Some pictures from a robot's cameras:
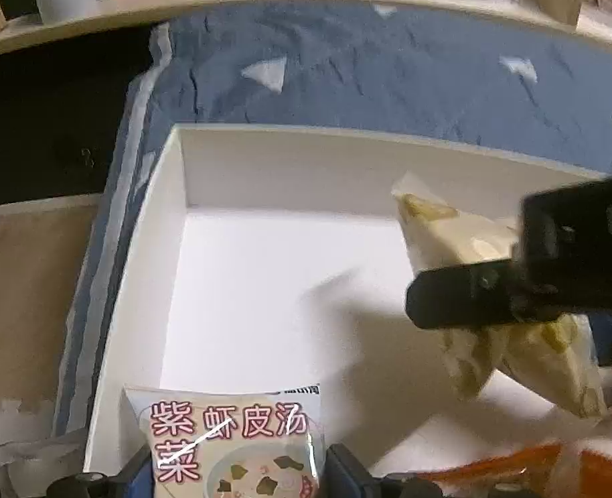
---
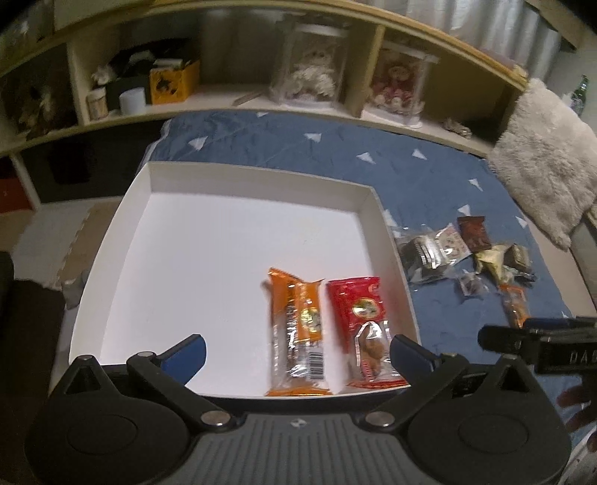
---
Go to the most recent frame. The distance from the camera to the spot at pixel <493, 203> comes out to 514 millimeters.
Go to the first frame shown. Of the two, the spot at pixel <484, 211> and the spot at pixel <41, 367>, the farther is the spot at pixel <41, 367>.
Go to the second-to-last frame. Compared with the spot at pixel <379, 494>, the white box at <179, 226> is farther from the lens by 132 millimeters.
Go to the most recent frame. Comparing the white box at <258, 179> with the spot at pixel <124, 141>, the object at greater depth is the spot at pixel <124, 141>.
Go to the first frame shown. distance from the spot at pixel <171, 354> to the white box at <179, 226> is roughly 64 millimeters
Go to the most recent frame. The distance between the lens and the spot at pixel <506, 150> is 541 millimeters.
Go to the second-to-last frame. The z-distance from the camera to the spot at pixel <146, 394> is 142 millimeters.
